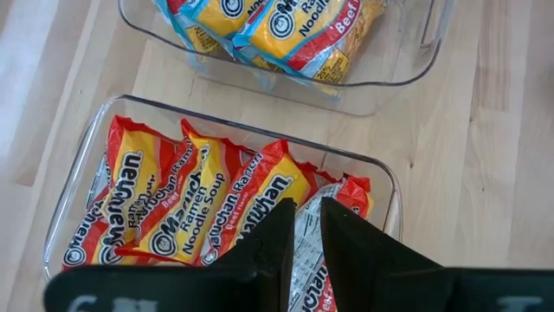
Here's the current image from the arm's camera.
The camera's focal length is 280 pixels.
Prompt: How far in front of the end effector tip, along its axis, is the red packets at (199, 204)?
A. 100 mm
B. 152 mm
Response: A.

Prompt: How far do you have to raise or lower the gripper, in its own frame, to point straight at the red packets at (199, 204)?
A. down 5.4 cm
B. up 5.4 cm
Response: A.

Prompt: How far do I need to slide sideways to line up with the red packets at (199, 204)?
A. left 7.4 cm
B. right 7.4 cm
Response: A.

